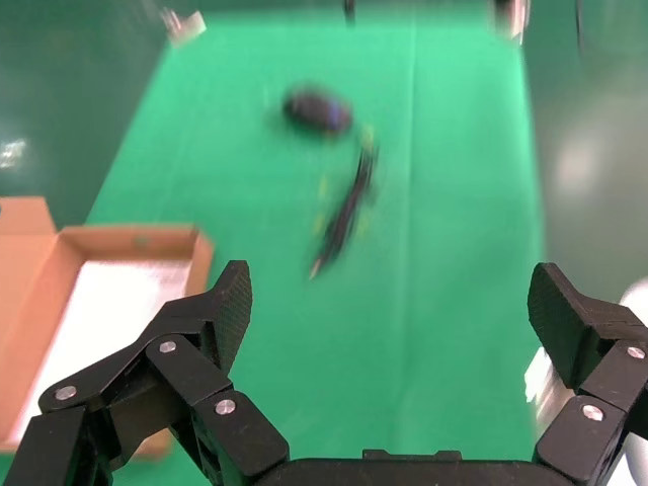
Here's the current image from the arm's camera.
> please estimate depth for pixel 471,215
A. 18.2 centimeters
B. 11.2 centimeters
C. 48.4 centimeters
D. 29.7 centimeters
C. 48.4 centimeters
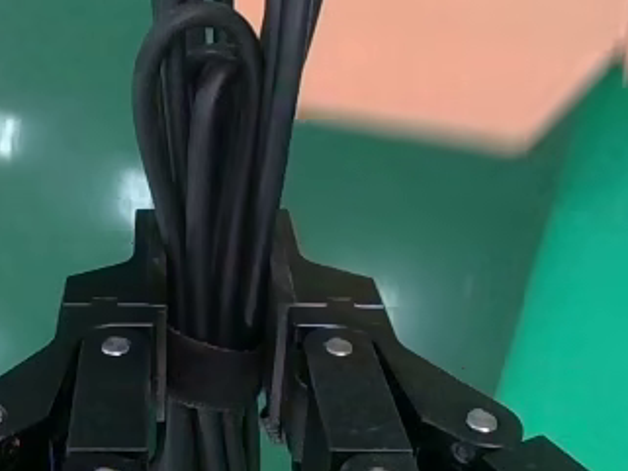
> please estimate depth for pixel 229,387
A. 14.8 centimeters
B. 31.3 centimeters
A. 14.8 centimeters
